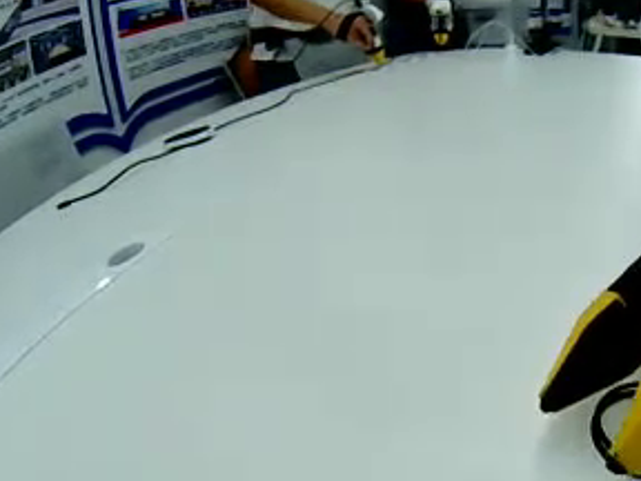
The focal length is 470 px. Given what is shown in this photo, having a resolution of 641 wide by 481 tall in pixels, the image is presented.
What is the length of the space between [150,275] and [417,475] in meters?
0.285

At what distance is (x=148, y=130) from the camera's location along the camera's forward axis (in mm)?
2284

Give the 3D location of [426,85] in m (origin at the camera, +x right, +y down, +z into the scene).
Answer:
(0.190, -0.310, 0.886)

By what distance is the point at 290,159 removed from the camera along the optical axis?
56.3cm

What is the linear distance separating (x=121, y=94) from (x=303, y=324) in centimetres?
225.4

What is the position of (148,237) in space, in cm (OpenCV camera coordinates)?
(-17.3, -0.9, 45.0)

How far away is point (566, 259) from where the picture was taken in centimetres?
24.7

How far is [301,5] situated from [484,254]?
4.295 feet

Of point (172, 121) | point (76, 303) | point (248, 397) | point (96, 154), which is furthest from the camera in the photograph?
point (172, 121)

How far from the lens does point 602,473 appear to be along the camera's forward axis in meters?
0.125

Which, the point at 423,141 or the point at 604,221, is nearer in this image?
the point at 604,221

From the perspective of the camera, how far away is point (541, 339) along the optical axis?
194mm

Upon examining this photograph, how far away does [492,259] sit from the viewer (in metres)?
0.265

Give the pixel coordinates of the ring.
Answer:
[617, 435]

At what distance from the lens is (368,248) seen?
31.2 centimetres

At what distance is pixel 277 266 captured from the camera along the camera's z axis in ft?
1.051

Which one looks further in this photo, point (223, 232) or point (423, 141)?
point (423, 141)

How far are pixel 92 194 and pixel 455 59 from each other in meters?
1.063
